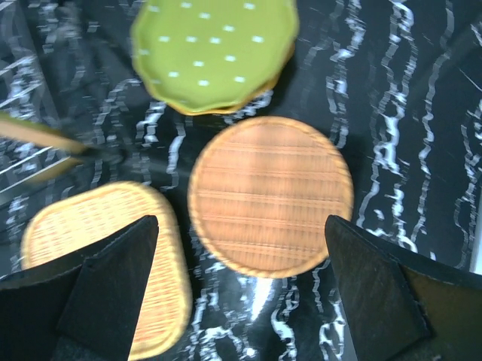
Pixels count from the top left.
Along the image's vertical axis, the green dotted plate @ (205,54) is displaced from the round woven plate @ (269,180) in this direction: up.
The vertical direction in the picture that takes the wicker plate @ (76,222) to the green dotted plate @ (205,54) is up.
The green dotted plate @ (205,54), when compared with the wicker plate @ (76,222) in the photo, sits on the right.
